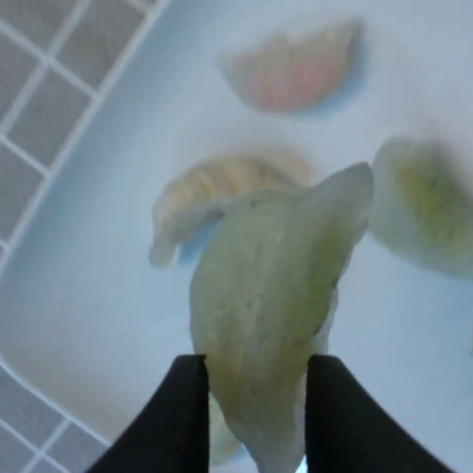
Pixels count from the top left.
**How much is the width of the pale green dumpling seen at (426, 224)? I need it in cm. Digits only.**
3.1

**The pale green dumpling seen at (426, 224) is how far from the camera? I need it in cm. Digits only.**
20.0

